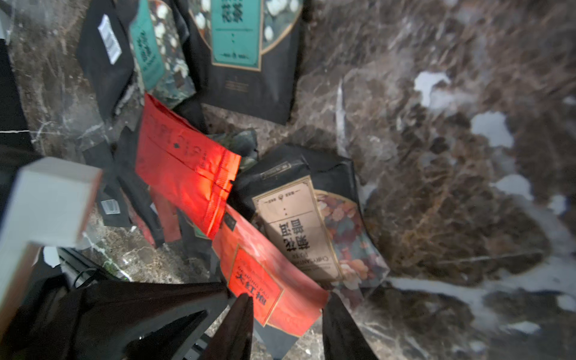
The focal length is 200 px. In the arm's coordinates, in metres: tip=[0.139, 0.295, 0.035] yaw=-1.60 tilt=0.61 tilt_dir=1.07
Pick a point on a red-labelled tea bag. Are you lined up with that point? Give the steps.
Red-labelled tea bag: at (296, 296)
Going straight down, the gripper lands at: (295, 287)
Offset right in the image ~ 0.001 m
Offset up in the image ~ -0.004 m
Image right, in the arm's axes = (cos(yaw), sin(yaw)) = (cos(-1.60), sin(-1.60)) = (-0.029, -1.000)
Image up, in the arm's axes = (-sin(yaw), cos(yaw)) = (1.000, -0.029)
Move = offset right * image right + offset up * image up = 0.001 * (-0.029, -1.000) + (-0.004) * (1.000, -0.029) = (-0.004, -0.001) m
Goal = tip + move = (0.139, 0.295) + (-0.004, -0.001) = (0.135, 0.294) m
Length of the move = sqrt((-0.004)**2 + (-0.001)**2) = 0.004 m
Lined up (within 0.02 m)? 0.004 < 0.02, so yes
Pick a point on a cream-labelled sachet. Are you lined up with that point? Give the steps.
Cream-labelled sachet: at (296, 224)
Going straight down, the gripper lands at: (295, 287)
Offset right in the image ~ -0.002 m
Offset up in the image ~ 0.030 m
Image right, in the arm's axes = (cos(yaw), sin(yaw)) = (cos(-1.60), sin(-1.60)) = (-0.029, -1.000)
Image up, in the arm's axes = (-sin(yaw), cos(yaw)) = (1.000, -0.029)
Move = offset right * image right + offset up * image up = -0.002 * (-0.029, -1.000) + 0.030 * (1.000, -0.029) = (0.030, 0.001) m
Goal = tip + move = (0.139, 0.295) + (0.030, 0.001) = (0.169, 0.296) m
Length of the move = sqrt(0.030**2 + 0.001**2) = 0.030 m
Lined up (within 0.02 m)? 0.030 >= 0.02, so no
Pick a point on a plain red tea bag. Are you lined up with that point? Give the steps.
Plain red tea bag: at (183, 165)
Going straight down, the gripper lands at: (295, 287)
Offset right in the image ~ -0.072 m
Offset up in the image ~ 0.055 m
Image right, in the arm's axes = (cos(yaw), sin(yaw)) = (cos(-1.60), sin(-1.60)) = (-0.029, -1.000)
Image up, in the arm's axes = (-sin(yaw), cos(yaw)) = (1.000, -0.029)
Move = offset right * image right + offset up * image up = -0.072 * (-0.029, -1.000) + 0.055 * (1.000, -0.029) = (0.057, 0.070) m
Goal = tip + move = (0.139, 0.295) + (0.057, 0.070) = (0.196, 0.365) m
Length of the move = sqrt(0.057**2 + 0.070**2) = 0.090 m
Lined up (within 0.02 m)? 0.090 >= 0.02, so no
